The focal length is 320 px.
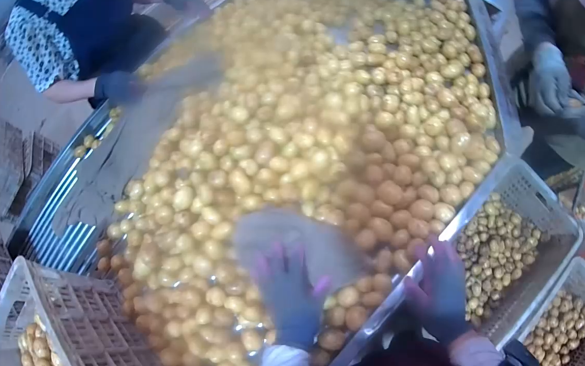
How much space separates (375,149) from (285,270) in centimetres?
29.3

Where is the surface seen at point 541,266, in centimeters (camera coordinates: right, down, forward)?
(76.8, 25.6, 74.1)

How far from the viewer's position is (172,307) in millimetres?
590

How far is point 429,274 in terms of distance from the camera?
1.448ft

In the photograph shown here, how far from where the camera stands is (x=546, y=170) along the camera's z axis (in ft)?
2.524

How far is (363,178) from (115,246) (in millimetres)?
629

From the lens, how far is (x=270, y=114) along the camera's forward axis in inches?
27.27

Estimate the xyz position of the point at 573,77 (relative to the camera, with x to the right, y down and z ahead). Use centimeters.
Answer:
(52.2, -22.0, 40.3)

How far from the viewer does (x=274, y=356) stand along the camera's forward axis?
0.419 meters

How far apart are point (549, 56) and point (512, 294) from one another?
0.736m

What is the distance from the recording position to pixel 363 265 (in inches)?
21.94

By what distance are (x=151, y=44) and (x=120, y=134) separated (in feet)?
0.942

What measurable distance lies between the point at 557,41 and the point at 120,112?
1.105 meters

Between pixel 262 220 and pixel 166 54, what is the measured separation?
62.8 centimetres

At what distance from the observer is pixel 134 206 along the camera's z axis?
0.667 meters

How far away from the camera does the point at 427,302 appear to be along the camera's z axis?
0.428 m

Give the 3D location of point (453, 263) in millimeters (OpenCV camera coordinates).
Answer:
(254, 127, 446)

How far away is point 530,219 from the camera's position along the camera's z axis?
2.776ft
